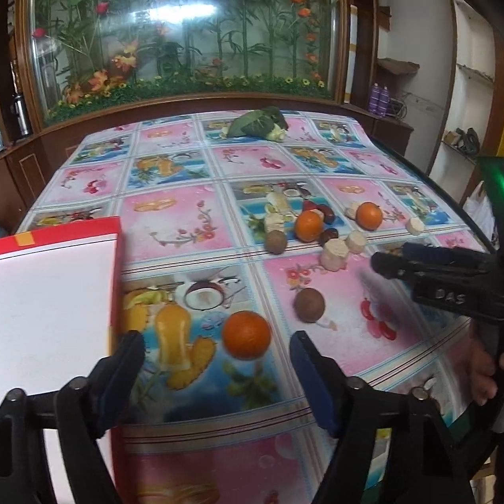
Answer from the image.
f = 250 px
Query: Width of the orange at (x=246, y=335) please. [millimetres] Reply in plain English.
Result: Around 33 millimetres, I'd say.
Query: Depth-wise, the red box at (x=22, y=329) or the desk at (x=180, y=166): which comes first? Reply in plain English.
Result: The red box is nearer.
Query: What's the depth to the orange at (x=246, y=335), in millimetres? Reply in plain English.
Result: Estimated at 149 millimetres.
